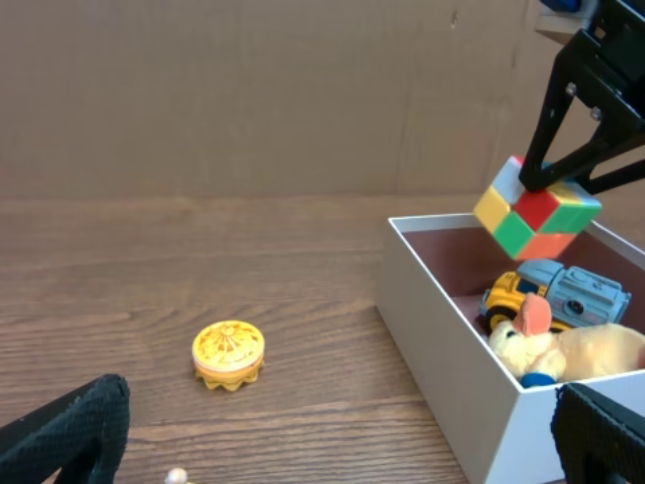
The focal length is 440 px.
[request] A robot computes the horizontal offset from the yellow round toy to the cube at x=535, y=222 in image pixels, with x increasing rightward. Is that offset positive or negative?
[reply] Positive.
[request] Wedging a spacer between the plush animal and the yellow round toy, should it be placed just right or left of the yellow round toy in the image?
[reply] Right.
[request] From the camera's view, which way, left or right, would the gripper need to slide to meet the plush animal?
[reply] Right.
